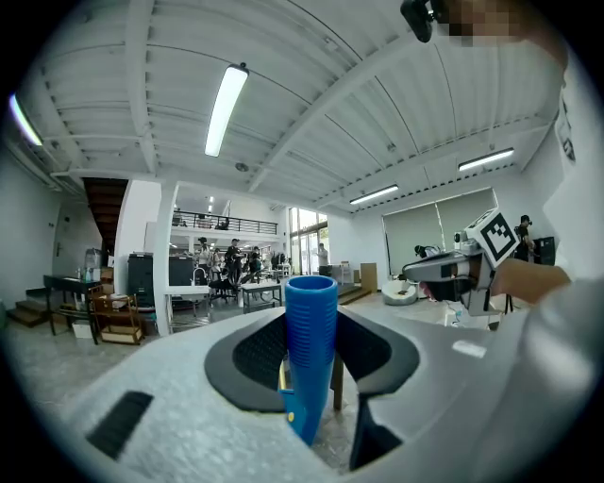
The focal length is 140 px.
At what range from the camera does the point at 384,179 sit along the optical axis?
259.3 centimetres

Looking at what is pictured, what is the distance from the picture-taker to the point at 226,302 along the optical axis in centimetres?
280.0

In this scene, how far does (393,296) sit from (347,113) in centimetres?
365.3

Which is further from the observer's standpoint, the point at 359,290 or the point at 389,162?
the point at 359,290

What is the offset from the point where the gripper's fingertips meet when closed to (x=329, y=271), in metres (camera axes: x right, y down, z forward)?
(0.879, 1.158, 5.135)

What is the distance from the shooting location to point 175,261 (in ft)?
6.811

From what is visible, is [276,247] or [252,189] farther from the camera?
[276,247]

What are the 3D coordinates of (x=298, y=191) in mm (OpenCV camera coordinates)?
(-183, -1181, 3400)

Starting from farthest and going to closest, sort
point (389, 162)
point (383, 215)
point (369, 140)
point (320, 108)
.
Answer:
1. point (383, 215)
2. point (389, 162)
3. point (369, 140)
4. point (320, 108)

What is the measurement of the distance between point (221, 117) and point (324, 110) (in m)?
1.054

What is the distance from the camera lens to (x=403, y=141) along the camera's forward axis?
169.8 cm

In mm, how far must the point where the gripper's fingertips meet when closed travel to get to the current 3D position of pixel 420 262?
214

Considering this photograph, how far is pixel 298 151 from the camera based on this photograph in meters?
2.049

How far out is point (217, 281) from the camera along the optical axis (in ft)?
9.551

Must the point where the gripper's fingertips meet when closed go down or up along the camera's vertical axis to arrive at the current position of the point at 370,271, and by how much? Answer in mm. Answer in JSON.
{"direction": "down", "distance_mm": 1054}

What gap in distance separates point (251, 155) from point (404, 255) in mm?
4840

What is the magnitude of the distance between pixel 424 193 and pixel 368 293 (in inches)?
138.57

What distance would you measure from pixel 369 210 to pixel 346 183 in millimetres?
2106

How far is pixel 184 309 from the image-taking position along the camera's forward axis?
2.089m

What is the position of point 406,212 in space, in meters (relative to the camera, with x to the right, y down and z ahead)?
(3.169, -0.835, 3.960)

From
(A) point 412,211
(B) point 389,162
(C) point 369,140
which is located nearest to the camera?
(C) point 369,140

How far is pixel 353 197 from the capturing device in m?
3.914

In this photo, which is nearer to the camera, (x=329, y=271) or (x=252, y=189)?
(x=252, y=189)

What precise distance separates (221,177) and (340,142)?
7.534 ft

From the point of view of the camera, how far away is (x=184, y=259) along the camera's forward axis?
2.210 metres

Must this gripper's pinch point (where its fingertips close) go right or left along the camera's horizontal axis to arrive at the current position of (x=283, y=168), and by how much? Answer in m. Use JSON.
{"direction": "left", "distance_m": 0.426}

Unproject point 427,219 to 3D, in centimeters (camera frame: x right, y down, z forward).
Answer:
(361.5, -58.6, 347.6)
